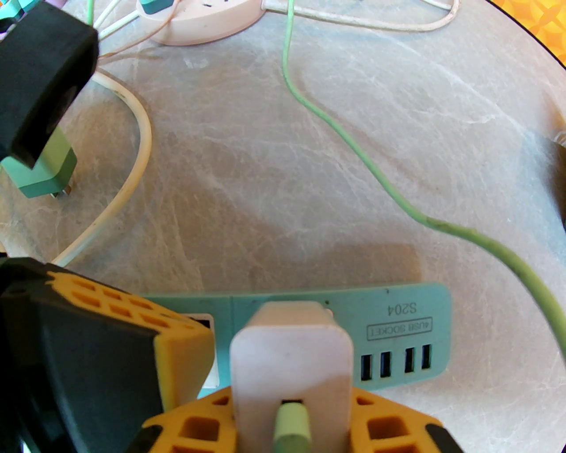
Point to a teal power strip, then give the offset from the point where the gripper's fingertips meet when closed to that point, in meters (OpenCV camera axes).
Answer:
[399,317], offset (0.047, -0.016, 0.031)

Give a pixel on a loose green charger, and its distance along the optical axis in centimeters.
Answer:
(42,172), 10.9 centimeters

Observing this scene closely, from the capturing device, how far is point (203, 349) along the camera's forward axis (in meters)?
0.095

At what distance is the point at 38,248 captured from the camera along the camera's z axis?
0.141 metres

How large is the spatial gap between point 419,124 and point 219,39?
14.9 cm

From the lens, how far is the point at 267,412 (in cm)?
6.2

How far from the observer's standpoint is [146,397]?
0.219ft

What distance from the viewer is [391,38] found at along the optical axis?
176mm

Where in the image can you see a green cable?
[376,172]

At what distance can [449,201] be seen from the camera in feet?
0.533

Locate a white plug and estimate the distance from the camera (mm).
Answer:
(291, 354), 63 mm

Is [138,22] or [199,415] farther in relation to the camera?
[138,22]

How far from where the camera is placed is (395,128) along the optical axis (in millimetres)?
165

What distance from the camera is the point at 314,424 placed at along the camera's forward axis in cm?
6.1

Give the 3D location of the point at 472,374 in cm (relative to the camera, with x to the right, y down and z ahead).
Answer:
(12.4, 8.7, 15.2)

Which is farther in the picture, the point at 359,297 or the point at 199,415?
the point at 359,297

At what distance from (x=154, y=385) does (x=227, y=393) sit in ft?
0.076

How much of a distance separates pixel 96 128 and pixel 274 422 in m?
0.193

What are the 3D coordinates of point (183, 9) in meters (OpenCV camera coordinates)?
(-0.067, -0.153, 0.134)

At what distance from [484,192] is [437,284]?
0.095 meters

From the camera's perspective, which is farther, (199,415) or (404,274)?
(404,274)
